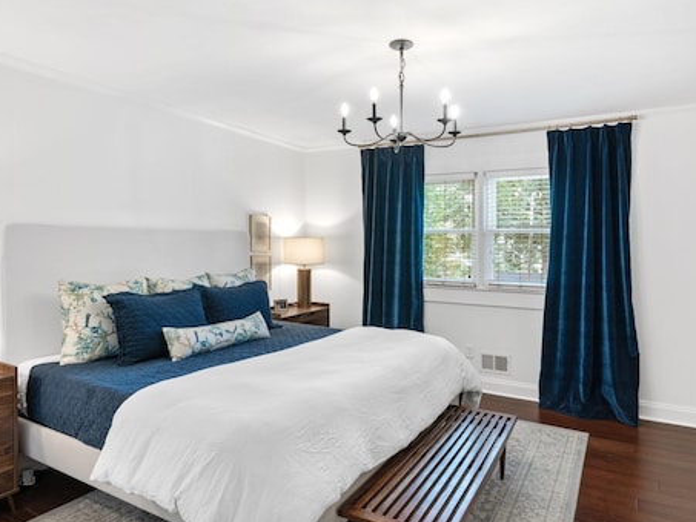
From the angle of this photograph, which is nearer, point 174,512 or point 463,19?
point 174,512

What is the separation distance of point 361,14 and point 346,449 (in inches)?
77.2

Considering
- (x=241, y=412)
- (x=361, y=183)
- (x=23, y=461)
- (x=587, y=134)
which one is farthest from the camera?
(x=361, y=183)

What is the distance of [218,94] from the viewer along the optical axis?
352cm

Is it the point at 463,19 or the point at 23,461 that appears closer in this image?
the point at 463,19

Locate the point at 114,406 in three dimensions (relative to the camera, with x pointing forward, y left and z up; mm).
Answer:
(2241, 1055, -663)

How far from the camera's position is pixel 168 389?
218 cm

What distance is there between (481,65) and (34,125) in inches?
110

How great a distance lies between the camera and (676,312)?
3547 millimetres

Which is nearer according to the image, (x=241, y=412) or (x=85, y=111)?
(x=241, y=412)

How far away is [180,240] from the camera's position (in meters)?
3.95

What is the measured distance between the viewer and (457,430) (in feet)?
8.47

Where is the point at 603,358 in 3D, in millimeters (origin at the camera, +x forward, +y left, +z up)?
(3702, -2080, -794)

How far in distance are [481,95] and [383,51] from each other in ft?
3.45

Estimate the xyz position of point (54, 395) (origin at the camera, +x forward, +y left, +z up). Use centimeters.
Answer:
(259, 152, -70)

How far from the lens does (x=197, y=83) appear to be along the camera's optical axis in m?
3.31

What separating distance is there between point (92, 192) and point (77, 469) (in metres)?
1.85

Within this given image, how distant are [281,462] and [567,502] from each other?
173cm

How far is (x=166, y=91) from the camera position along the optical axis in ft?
11.5

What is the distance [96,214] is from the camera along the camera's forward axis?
11.4ft

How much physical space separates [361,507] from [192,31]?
7.86 ft

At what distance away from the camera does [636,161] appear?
3663 mm

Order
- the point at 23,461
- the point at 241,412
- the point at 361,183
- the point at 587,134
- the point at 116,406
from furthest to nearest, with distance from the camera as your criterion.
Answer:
the point at 361,183
the point at 587,134
the point at 23,461
the point at 116,406
the point at 241,412
